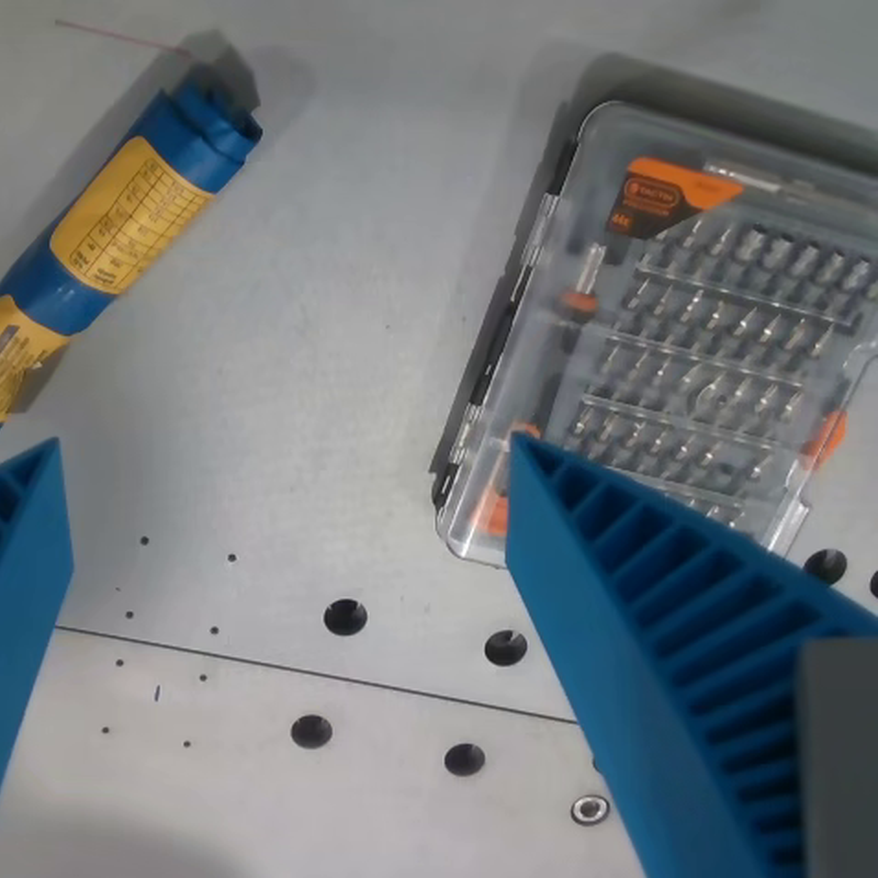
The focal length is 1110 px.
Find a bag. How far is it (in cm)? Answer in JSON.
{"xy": [85, 263], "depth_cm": 36.5}
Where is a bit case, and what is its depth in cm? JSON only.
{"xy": [686, 331], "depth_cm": 40.1}
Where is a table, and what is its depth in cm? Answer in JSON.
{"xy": [309, 331], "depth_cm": 41.5}
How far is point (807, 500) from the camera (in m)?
0.445
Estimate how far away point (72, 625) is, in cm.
47.2
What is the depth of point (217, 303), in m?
0.410
